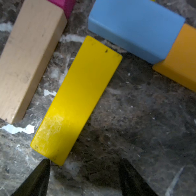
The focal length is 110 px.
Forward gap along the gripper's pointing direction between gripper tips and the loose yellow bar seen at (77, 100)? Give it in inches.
0.4 inches

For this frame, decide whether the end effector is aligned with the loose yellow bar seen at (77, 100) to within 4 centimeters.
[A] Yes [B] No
[B]

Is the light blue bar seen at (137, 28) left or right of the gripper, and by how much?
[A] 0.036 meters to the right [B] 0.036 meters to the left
[A]

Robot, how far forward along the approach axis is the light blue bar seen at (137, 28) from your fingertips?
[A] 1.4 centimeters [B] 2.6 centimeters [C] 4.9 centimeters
[B]

